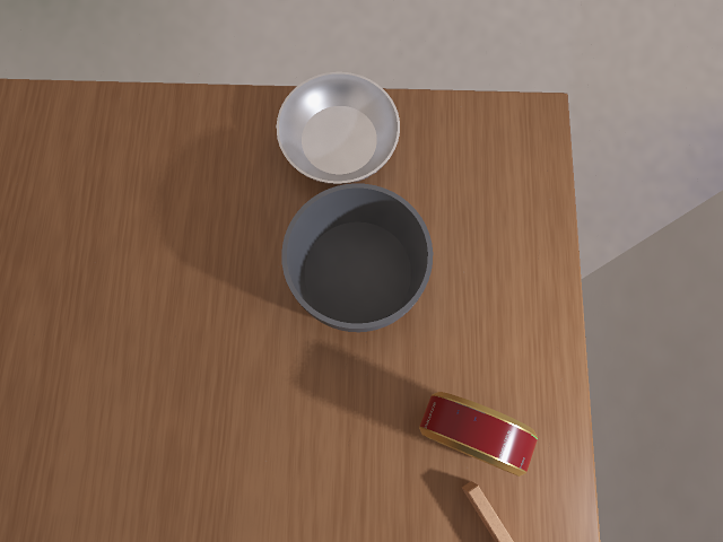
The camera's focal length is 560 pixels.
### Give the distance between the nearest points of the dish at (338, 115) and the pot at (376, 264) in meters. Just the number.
0.020

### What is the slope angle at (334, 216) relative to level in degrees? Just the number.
78

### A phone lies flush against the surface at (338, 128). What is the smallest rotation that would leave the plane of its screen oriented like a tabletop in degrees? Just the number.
0

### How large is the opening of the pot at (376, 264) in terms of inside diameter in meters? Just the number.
0.111

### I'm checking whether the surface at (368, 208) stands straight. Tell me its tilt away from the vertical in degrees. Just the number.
9

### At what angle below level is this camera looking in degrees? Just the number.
75

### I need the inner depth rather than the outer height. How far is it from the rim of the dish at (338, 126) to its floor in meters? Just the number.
0.026

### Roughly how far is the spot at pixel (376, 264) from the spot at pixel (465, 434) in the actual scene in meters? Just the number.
0.173

